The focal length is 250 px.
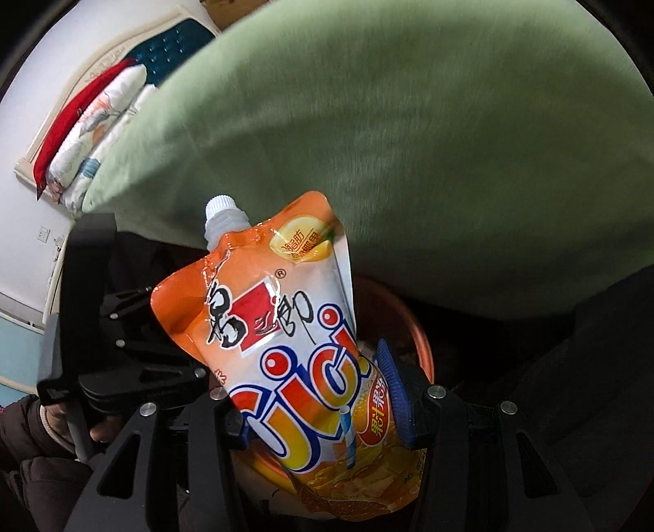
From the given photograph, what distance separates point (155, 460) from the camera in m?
0.041

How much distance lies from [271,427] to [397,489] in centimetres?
5.7

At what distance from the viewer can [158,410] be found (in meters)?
0.059

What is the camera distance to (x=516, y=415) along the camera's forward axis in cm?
5.5

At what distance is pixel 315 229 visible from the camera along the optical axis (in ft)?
0.261

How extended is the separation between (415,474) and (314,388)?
5.7cm

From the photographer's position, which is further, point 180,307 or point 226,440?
point 180,307

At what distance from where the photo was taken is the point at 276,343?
7.0 centimetres

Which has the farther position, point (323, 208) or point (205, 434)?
point (323, 208)

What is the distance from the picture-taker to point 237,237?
78 millimetres

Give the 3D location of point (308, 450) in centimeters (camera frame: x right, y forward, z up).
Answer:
(-0.7, 6.4, -5.0)

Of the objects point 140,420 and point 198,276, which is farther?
point 198,276

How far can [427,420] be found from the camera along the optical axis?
0.064 meters

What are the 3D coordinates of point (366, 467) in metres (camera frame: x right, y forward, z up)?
(0.013, 0.070, -0.064)

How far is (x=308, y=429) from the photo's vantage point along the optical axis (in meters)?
0.065

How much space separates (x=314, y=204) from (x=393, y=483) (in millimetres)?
105

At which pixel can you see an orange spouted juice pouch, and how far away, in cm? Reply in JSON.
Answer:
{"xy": [286, 340], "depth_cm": 7.0}
